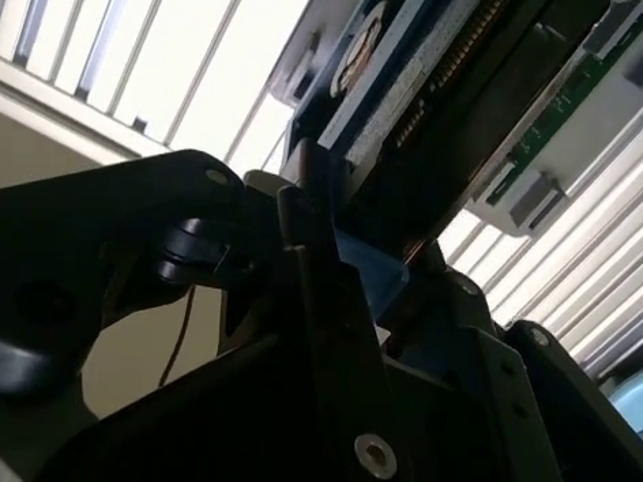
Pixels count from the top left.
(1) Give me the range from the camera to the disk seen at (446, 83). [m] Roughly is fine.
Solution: 0.12 m.
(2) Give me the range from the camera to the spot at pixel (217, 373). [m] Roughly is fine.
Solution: 0.08 m.
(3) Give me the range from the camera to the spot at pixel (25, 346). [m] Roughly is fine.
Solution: 0.06 m.
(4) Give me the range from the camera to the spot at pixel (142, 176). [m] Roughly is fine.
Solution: 0.10 m.
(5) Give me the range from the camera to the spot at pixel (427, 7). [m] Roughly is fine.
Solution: 0.13 m.
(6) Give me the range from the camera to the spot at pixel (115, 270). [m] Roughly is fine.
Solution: 0.09 m.
